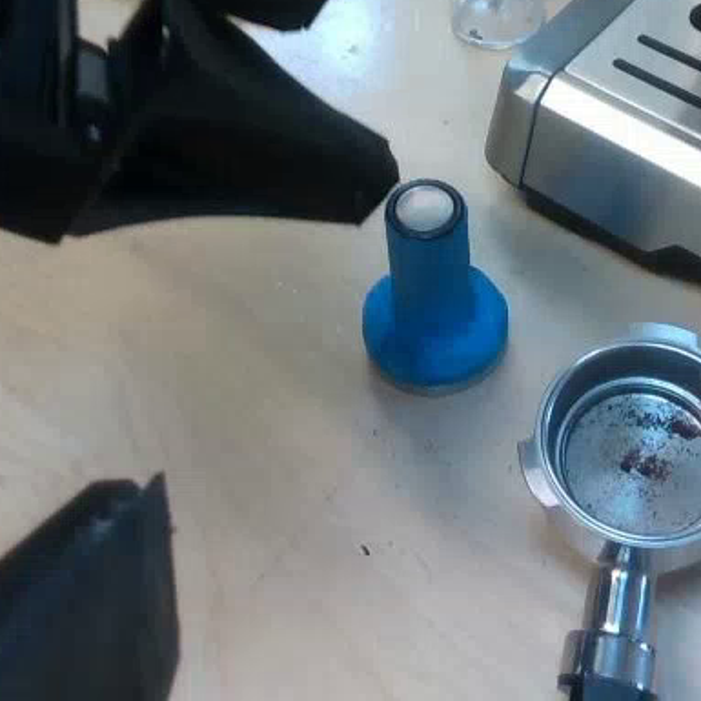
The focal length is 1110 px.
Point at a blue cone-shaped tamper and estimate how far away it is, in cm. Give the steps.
Position in the image: (432, 304)
Edge pixels: (372, 285), (497, 285)
Span in the image = 497 - 372 = 125 px
Physical span ≈ 4.4 cm
Depth = focal length × physical span / span in the image = 1110 × 4.4 / 125 = 39.1 cm
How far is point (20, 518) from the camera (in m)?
0.358
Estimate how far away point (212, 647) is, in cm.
33.1
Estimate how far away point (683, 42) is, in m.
0.396
